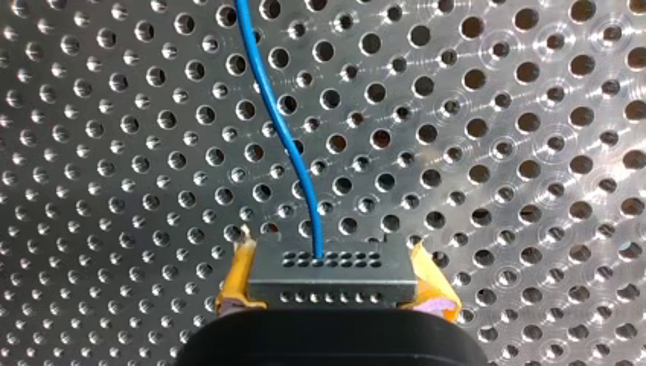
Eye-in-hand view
(1) Check if the spot at pixel (229, 148) is closer to camera than the perforated table at (520, 115).
Solution: no
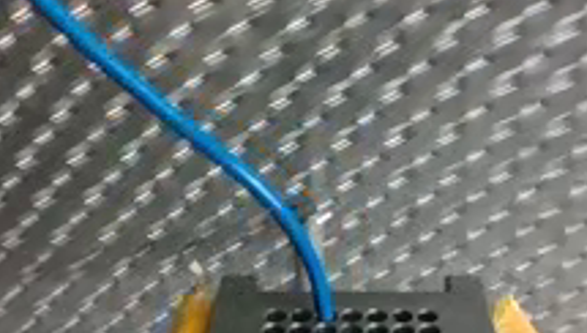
(2) Check if the spot at pixel (372, 331) is closer to camera than the spot at pixel (260, 244).
Solution: yes
